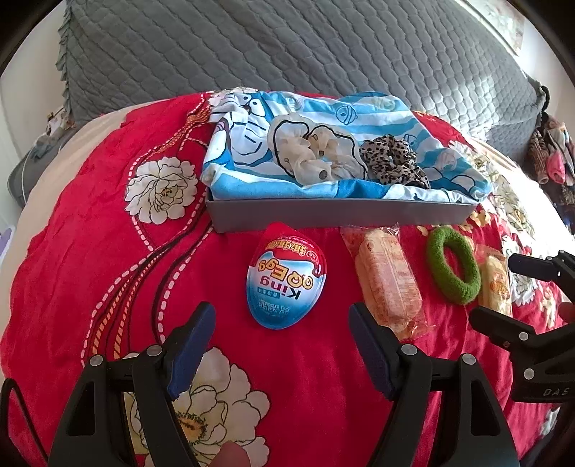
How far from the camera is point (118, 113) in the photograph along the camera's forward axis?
35.2 cm

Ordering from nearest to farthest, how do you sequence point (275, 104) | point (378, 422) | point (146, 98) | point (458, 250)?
point (378, 422)
point (458, 250)
point (275, 104)
point (146, 98)

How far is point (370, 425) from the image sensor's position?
0.107 meters

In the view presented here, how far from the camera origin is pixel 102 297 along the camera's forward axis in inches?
5.06

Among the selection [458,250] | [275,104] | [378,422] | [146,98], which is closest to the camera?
[378,422]

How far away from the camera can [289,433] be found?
0.105m

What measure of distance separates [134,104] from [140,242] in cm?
50.5

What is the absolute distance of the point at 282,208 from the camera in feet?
0.565

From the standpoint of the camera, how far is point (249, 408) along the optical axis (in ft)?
0.378

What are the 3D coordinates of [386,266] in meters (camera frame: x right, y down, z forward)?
(0.076, 0.015, 0.153)

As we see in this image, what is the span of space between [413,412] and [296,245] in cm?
11.6

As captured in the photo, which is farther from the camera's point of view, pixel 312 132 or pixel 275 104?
pixel 275 104

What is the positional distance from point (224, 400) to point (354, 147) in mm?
255

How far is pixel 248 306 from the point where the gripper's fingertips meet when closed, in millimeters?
29

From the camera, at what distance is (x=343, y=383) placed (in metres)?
0.128

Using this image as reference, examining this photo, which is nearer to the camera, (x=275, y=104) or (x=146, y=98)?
(x=275, y=104)

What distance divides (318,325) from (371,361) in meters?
0.070

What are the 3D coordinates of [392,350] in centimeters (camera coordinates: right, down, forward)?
(4.3, 4.1, 7.3)

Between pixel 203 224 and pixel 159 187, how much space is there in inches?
2.94

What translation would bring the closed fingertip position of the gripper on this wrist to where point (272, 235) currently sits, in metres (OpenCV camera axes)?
(-0.008, -0.043, 0.028)

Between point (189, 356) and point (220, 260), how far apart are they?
0.346ft

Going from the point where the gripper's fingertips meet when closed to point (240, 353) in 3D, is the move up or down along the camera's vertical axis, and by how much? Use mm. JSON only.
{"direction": "down", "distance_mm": 38}

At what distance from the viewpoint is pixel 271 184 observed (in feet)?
0.520

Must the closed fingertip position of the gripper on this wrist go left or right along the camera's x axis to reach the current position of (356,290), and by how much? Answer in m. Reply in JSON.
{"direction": "right", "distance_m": 0.057}

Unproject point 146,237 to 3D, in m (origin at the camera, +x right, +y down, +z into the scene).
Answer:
(-0.125, -0.008, 0.174)

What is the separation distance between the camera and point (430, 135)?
249mm

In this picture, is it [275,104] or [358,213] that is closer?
[358,213]
